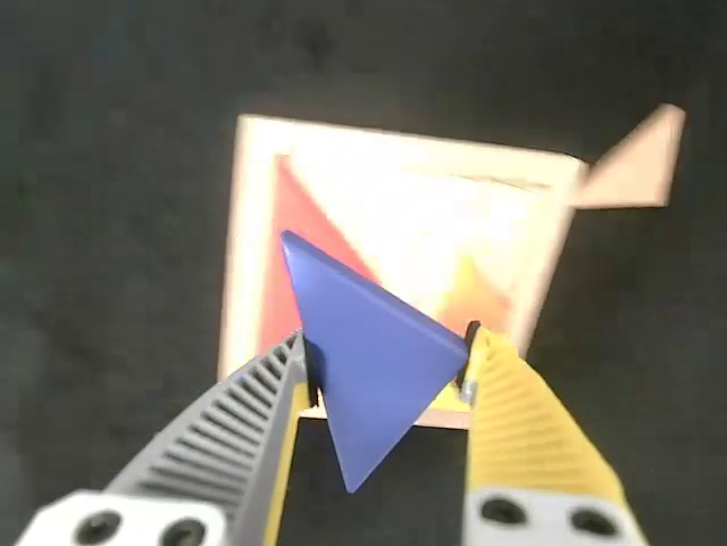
Range to the tray at (235, 251)? Roughly is fine. About 21 cm
Is pixel (595, 272) in front of the purple triangle at (369, 364), as seen from the camera? No
Estimate the camera's range to pixel (55, 102). Roughly is fine. About 19 cm
Compute the depth of pixel (177, 193) in camera coordinates. Roughly is fine. About 20 cm
